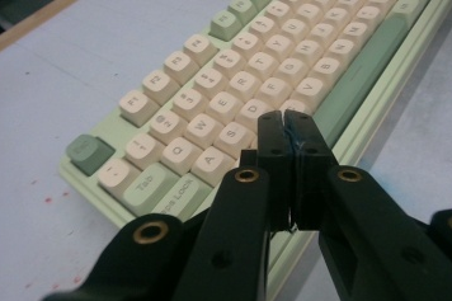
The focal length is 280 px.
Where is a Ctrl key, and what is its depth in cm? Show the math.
Pixel: (89, 151)
Opposite edges: (75, 165), (100, 140)
Size in pixels = √((100 − 75)² + (165 − 140)²) = 35 px
Physical size ≈ 1.8 cm
Depth = focal length × physical size / size in pixels = 280 × 1.8 / 35 = 14.4 cm
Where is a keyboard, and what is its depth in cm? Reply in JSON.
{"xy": [318, 57], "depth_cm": 17.2}
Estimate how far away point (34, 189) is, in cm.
18.9
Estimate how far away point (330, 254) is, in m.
0.08
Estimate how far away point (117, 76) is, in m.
0.24
